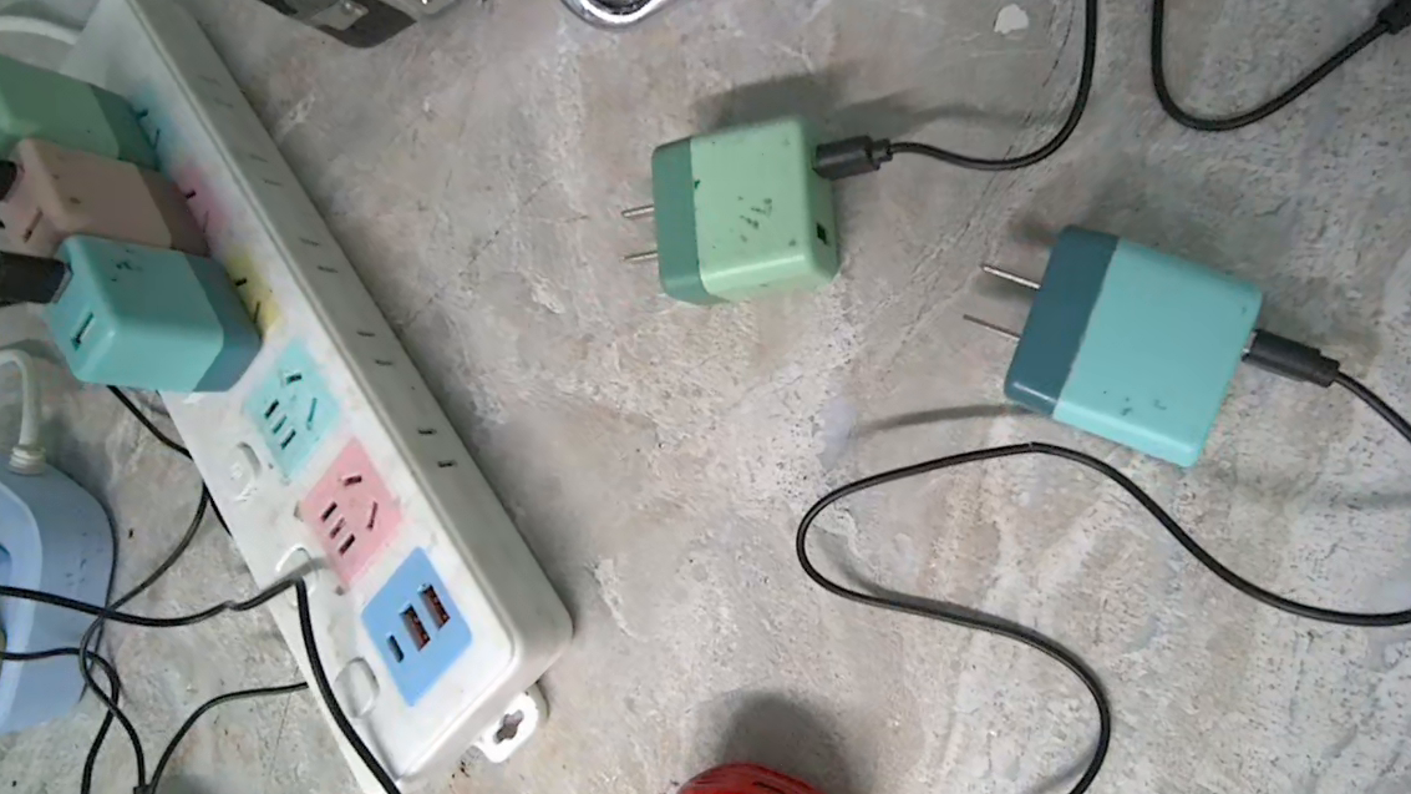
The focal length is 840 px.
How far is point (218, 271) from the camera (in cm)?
29.2
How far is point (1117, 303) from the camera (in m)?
0.191
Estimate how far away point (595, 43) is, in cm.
27.8
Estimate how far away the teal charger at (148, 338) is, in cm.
26.4
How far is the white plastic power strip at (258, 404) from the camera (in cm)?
29.4
